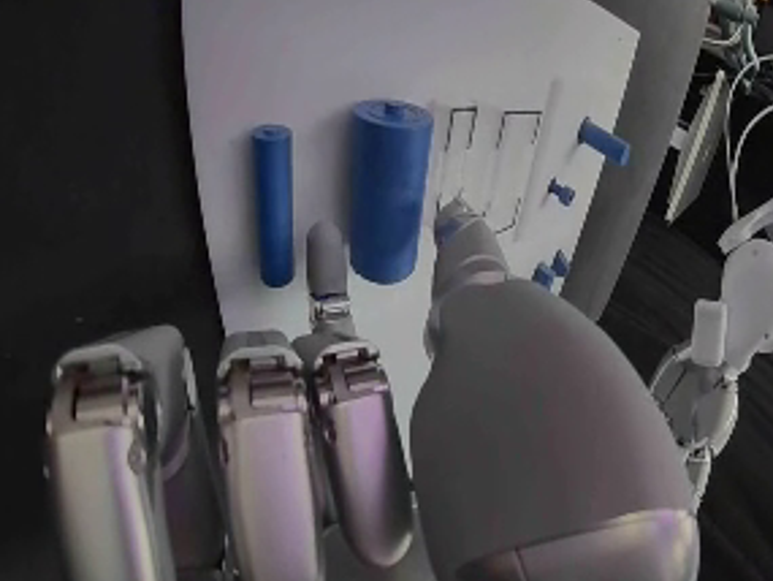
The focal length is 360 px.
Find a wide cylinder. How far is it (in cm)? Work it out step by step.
Position in the image: (391, 183)
Edges: (351, 191), (425, 193)
Apparent size = √((425 − 351)² + (193 − 191)²) = 74 px
True size ≈ 3.0 cm
Depth = focal length × true size / apparent size = 360 × 3.0 / 74 = 14.6 cm
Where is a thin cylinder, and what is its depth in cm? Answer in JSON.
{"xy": [272, 202], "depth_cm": 12.1}
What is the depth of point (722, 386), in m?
0.296
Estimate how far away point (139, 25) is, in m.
0.078
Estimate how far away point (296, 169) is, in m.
0.139
